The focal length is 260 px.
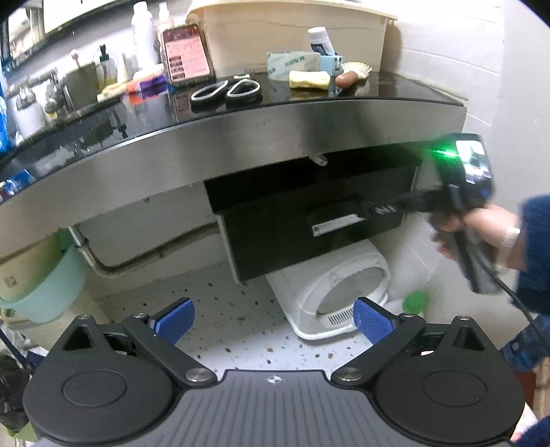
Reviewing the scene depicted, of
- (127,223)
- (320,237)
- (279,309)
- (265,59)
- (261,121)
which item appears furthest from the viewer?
(279,309)

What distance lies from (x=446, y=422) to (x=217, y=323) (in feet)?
3.082

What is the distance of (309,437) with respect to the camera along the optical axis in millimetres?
41

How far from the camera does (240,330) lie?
87.6 centimetres

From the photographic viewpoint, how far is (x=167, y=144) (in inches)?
9.08

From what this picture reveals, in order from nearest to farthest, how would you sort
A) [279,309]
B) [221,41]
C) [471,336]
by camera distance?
[471,336] < [221,41] < [279,309]

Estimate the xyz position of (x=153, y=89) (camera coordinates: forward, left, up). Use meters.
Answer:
(0.398, 0.243, 0.300)

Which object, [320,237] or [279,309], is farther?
[279,309]

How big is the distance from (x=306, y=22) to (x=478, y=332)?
519mm

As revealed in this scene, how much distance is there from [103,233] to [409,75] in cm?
101.8

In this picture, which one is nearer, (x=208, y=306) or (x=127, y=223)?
(x=127, y=223)

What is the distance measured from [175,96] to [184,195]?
0.511 meters

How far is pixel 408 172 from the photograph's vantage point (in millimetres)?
509

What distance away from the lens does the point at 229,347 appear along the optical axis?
2.723 feet

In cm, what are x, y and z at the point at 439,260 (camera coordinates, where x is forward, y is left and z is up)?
(55.0, -41.1, -4.9)

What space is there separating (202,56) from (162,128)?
27.9 centimetres

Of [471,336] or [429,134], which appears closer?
[471,336]

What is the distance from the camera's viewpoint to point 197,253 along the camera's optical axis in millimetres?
1036

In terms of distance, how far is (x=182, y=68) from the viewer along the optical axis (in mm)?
361

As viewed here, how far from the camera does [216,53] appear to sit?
35.7 centimetres

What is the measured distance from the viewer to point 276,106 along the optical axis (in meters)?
0.247

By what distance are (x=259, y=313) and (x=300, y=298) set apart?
1.010 feet

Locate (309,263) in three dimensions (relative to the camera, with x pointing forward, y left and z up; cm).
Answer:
(66.4, -8.8, -5.9)
